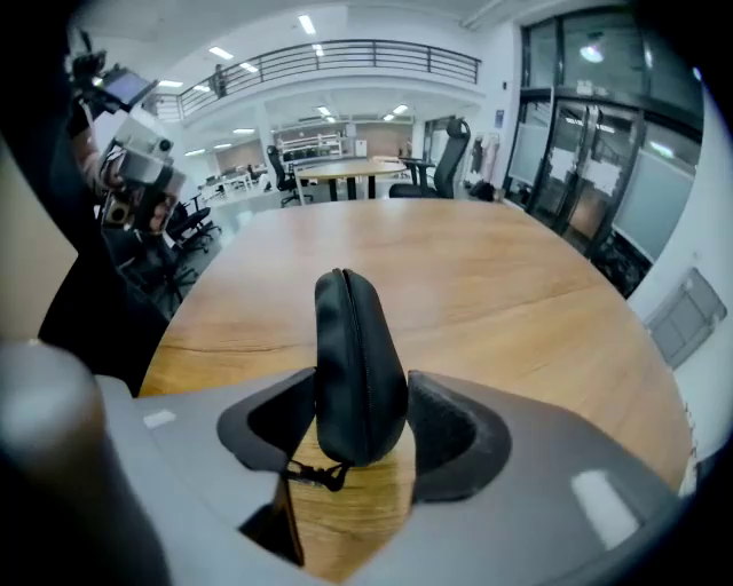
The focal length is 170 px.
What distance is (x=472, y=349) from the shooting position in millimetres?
142

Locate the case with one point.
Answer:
[357,342]

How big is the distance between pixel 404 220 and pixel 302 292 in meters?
0.280

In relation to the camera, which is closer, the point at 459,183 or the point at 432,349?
the point at 432,349

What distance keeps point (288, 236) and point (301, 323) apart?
0.773 ft

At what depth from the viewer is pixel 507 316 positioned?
0.542ft

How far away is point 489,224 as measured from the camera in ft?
1.191

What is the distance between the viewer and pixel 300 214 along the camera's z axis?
1.420ft

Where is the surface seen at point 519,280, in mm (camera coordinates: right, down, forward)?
(237, -10, 209)

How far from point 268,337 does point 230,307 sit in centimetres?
9.2

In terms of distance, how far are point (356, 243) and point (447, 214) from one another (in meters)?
0.275

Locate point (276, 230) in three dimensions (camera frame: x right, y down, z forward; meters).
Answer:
(-0.201, -0.133, 0.369)

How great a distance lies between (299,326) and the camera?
17.9 centimetres

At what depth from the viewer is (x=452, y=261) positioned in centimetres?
24.8

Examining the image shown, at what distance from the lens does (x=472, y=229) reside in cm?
33.9

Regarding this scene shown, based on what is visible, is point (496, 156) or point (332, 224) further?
point (496, 156)

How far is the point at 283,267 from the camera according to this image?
26.2 cm

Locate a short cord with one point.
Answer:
[314, 472]

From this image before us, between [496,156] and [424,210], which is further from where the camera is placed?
[496,156]
